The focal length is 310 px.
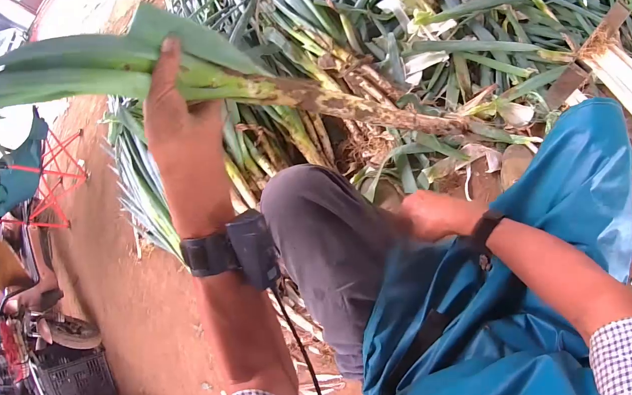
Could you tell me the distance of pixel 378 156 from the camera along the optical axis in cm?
78.5

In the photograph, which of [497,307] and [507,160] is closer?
[497,307]

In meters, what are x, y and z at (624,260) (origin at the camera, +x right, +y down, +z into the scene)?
(0.401, 0.084, 0.246)

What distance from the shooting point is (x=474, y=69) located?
73.3cm

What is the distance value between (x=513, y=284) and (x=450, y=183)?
42.9 centimetres

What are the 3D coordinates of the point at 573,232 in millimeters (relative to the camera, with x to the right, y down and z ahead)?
(316, 43, 283)

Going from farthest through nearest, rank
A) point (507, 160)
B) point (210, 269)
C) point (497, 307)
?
point (507, 160)
point (497, 307)
point (210, 269)

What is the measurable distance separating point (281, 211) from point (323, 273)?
0.10m

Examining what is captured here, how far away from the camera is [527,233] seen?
29.6 centimetres

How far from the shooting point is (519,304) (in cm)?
33.8

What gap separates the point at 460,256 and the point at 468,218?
8.8 centimetres

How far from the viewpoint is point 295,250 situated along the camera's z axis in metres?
0.40

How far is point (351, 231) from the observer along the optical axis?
405 millimetres

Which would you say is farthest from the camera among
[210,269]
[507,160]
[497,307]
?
[507,160]

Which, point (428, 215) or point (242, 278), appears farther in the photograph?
point (428, 215)

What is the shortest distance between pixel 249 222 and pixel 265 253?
33 millimetres

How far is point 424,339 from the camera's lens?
371mm

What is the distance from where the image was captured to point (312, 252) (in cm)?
39.3

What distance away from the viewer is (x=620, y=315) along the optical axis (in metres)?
0.17

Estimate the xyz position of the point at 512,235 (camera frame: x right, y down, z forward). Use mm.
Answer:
(228, 45, 306)

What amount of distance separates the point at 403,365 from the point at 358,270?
0.15 m

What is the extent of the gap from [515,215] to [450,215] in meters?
0.10
